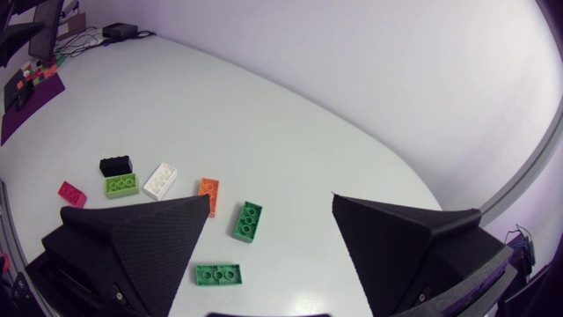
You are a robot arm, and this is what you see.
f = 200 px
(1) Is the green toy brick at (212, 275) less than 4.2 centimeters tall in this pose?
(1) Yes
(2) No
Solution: 1
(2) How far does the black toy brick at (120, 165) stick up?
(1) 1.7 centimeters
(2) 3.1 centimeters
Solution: 2
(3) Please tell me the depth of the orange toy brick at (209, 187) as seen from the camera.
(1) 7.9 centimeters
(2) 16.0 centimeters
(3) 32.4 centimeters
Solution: 3
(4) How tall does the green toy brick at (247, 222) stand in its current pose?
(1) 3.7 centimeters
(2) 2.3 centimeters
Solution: 2
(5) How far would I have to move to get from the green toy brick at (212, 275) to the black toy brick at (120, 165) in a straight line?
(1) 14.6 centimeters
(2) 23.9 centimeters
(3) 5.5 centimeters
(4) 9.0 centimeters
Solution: 2
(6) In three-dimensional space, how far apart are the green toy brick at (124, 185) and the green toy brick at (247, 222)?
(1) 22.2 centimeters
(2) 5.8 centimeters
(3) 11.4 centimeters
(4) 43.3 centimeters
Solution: 1
